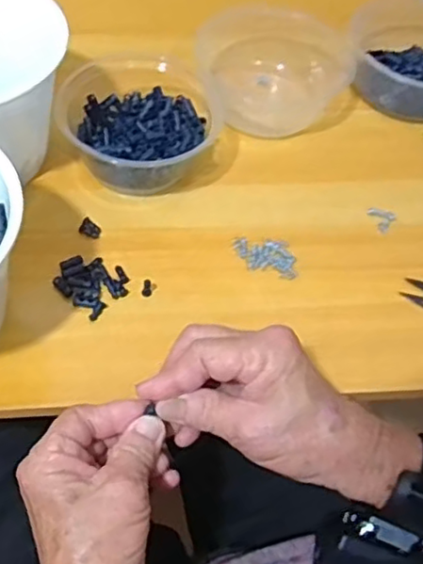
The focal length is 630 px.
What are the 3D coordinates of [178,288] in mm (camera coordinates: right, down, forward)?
(-28, 7, 499)

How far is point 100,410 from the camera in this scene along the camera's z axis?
1.217 ft

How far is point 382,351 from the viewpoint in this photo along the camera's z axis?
49.1cm

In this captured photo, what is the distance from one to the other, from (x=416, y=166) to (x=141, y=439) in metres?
0.40

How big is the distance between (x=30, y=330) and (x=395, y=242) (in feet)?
1.03

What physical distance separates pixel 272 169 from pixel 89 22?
332mm

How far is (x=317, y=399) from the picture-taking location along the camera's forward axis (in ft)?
1.15

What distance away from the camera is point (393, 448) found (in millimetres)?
355

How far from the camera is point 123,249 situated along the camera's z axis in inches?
20.03

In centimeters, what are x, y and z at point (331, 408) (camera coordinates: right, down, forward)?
(6.4, 7.1, 35.3)

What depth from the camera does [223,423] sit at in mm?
358

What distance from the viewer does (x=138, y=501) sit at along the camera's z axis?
32.3 centimetres

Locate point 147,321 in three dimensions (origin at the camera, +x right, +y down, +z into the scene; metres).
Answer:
(-0.051, 0.032, 0.477)

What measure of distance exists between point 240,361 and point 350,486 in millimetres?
93

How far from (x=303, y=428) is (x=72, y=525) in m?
0.13

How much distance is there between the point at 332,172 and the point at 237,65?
0.15 metres

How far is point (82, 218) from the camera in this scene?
1.690 feet

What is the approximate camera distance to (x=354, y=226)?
0.56 meters
